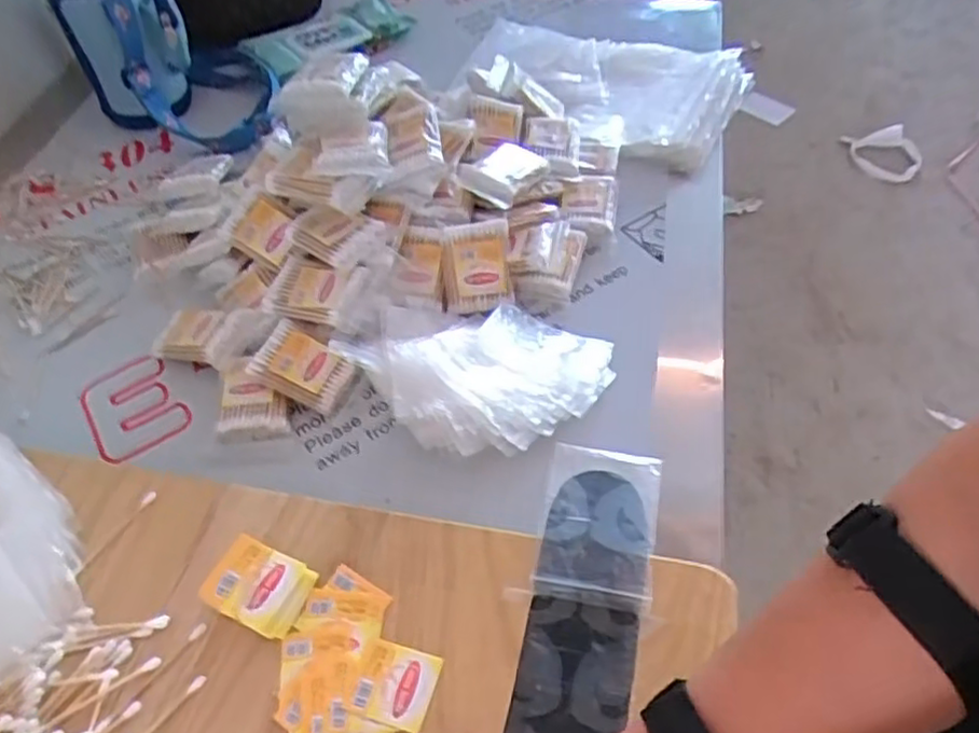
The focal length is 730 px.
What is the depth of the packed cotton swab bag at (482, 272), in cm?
61.6
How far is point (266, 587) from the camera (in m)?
0.405
